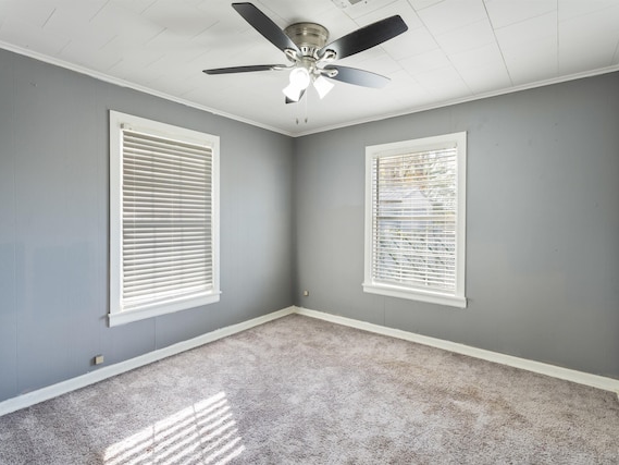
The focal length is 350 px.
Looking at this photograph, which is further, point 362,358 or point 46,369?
point 362,358

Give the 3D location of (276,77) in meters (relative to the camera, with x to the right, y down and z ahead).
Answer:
(-0.27, -1.28, 2.87)

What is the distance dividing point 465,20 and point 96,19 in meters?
2.20

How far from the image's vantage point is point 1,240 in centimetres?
238

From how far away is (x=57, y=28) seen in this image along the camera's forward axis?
2184mm

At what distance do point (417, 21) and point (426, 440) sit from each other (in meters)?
2.53

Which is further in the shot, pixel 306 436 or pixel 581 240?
pixel 581 240

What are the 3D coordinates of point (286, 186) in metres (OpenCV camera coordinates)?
(-0.31, -0.63, 4.76)

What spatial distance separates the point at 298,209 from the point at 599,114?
10.7ft

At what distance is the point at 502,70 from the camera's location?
2.79m

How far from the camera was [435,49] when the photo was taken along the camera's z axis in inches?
95.7

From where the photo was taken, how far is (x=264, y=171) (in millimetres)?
4437

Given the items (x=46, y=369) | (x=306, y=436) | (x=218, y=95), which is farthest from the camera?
(x=218, y=95)

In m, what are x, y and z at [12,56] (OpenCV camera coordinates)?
(-2.08, -1.23, 2.42)

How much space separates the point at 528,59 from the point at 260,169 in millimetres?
2901

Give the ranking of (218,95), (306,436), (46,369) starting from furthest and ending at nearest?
(218,95) > (46,369) > (306,436)

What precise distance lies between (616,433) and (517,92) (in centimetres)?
271

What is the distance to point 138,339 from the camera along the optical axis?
3.18 m

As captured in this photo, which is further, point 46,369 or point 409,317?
point 409,317

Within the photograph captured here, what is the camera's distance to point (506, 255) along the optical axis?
10.7 feet

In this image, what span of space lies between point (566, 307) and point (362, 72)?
2574mm

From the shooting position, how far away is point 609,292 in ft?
9.09

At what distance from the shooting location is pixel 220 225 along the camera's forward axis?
12.8 ft
